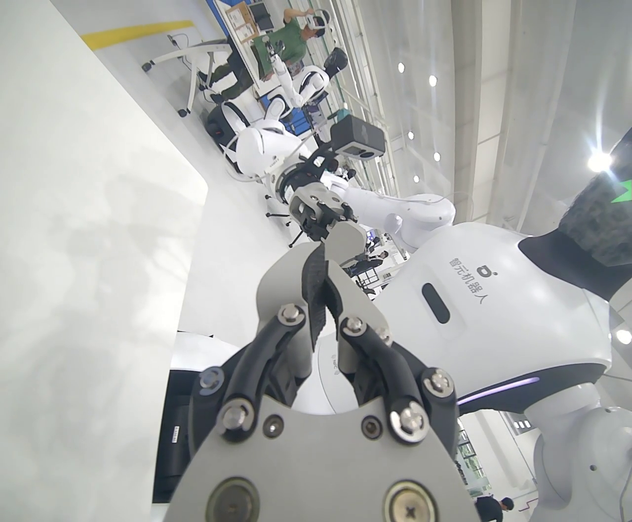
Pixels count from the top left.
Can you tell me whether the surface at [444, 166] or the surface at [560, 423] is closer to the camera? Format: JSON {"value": "surface at [560, 423]"}
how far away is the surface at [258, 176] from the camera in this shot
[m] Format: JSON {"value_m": 0.36}
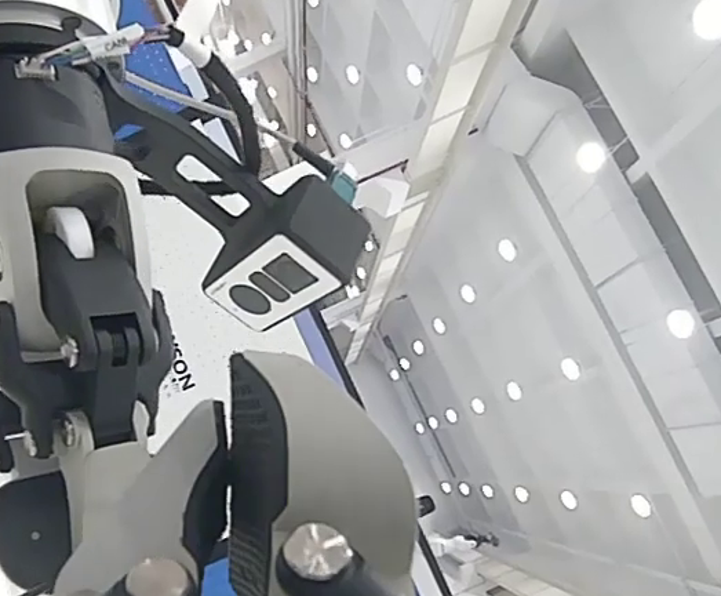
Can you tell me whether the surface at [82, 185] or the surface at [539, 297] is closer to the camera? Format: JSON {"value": "surface at [82, 185]"}
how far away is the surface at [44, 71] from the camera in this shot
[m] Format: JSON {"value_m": 0.19}
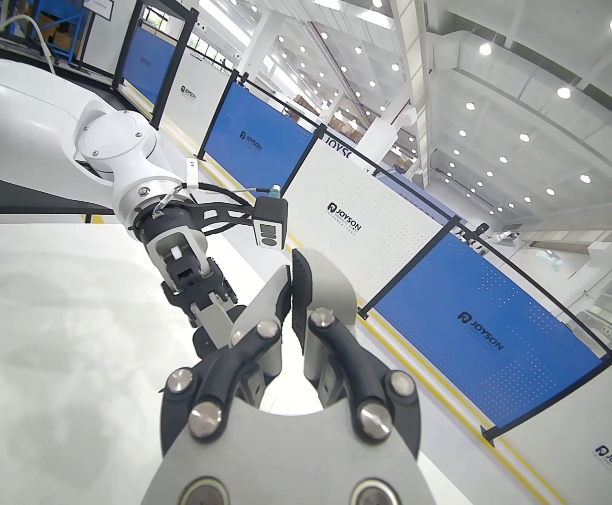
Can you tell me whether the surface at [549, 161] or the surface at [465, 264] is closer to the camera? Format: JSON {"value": "surface at [465, 264]"}
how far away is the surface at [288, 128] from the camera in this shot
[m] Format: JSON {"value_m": 1.69}
